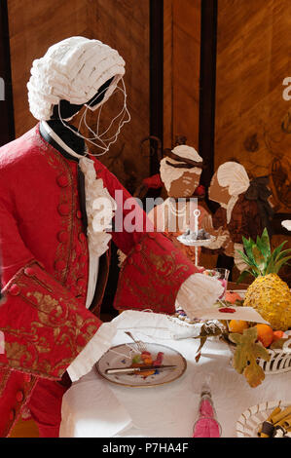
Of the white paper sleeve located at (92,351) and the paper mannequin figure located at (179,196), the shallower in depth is the white paper sleeve.
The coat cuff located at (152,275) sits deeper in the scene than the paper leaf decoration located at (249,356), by 0.31 m.
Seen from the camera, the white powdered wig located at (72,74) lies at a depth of 1.90 m.
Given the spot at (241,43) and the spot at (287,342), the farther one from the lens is the spot at (241,43).
